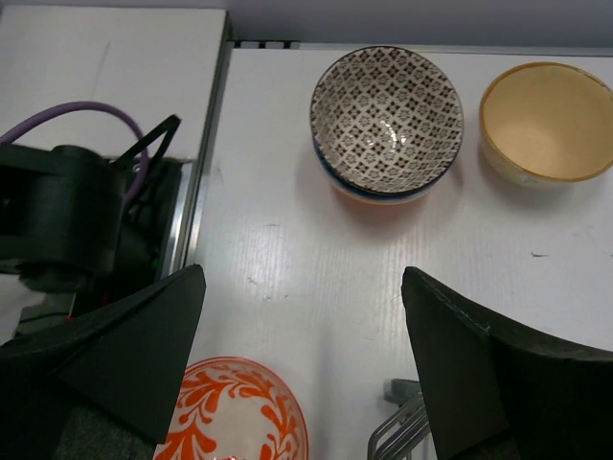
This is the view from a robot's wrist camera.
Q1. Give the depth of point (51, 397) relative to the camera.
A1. 6.5 centimeters

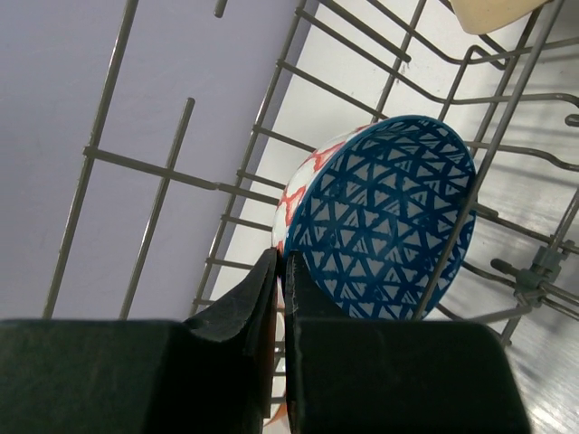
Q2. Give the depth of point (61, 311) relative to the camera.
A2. 55.5 centimeters

